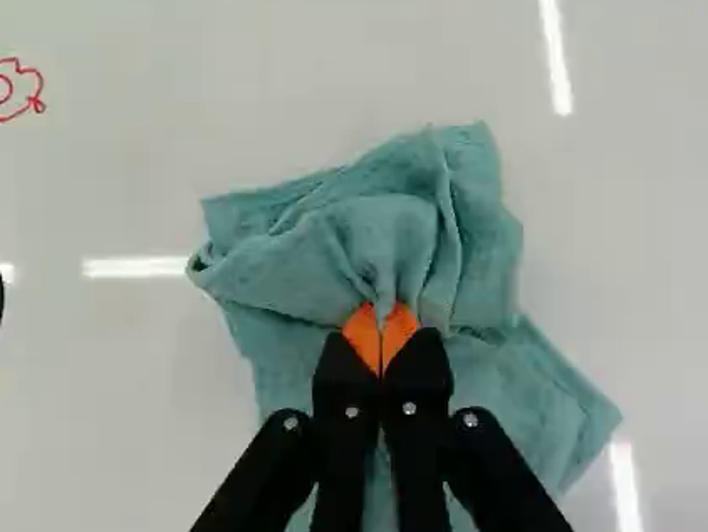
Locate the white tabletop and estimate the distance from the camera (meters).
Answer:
(78,500), 0.211 meters

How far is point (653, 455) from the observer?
193mm

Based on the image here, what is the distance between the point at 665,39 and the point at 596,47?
0.047 meters

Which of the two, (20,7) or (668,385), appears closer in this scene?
(668,385)

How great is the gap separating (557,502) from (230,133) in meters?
0.267

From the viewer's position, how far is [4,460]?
21.7cm

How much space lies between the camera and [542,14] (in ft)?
0.815

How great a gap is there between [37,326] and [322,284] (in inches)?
6.90

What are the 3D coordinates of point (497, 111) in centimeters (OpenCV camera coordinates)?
(8.9, -9.5, 23.7)

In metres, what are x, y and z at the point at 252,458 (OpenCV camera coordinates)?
(-0.028, 0.054, 0.116)

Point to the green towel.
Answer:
(363, 235)

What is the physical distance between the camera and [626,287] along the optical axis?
21.1 cm

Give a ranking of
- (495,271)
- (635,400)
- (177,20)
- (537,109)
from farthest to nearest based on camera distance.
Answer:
(177,20) → (537,109) → (635,400) → (495,271)

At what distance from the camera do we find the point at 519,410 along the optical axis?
18.5 centimetres

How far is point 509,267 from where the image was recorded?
17.8 centimetres

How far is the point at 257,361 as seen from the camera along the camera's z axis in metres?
0.193

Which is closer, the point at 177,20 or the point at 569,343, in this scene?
the point at 569,343

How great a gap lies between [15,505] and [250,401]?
0.128m

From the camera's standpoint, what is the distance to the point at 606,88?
0.771ft
